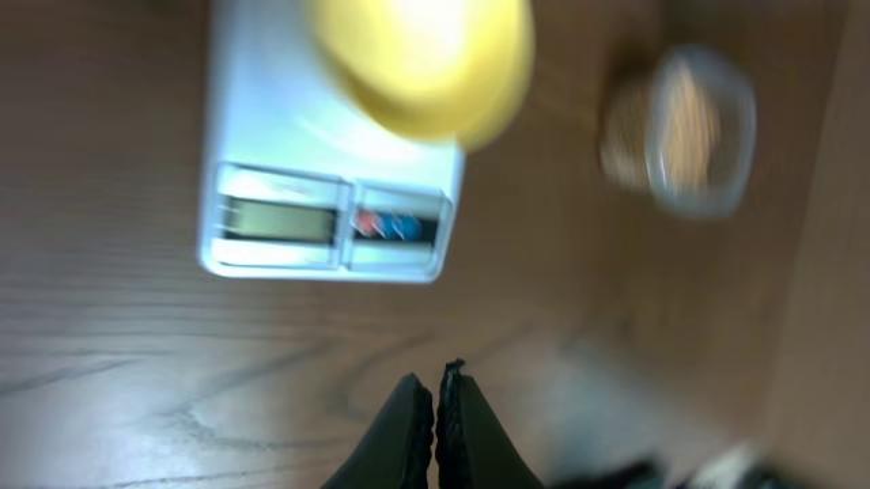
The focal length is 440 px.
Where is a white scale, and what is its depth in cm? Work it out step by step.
Location: (331, 194)
Edges: (207, 135), (460, 148)
Size in pixels = sqrt((460 - 207)**2 + (148 - 135)**2) = 253 px
Physical size ~ 15.3 cm
Distance from the camera = focal length * physical size / size in pixels = 440 * 15.3 / 253 = 26.6 cm
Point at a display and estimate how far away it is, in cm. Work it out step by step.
Location: (258, 219)
Edges: (226, 218), (334, 223)
Size in pixels = sqrt((334 - 226)**2 + (223 - 218)**2) = 108 px
Physical size ~ 5.8 cm
Distance from the camera = focal length * physical size / size in pixels = 440 * 5.8 / 108 = 23.6 cm
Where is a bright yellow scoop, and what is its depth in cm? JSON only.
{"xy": [427, 56], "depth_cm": 25.4}
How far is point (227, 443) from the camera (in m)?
0.27
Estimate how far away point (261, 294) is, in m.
0.27
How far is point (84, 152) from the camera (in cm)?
20.9
